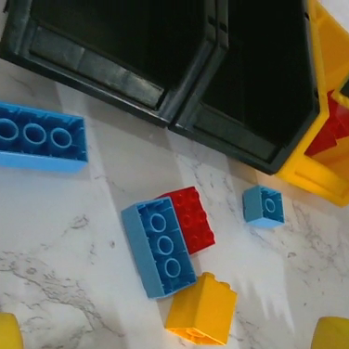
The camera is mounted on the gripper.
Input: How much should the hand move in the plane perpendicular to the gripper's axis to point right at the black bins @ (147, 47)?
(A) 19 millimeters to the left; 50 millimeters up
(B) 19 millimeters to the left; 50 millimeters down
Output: (A)
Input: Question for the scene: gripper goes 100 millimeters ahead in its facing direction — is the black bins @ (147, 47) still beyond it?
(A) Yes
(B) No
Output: (A)
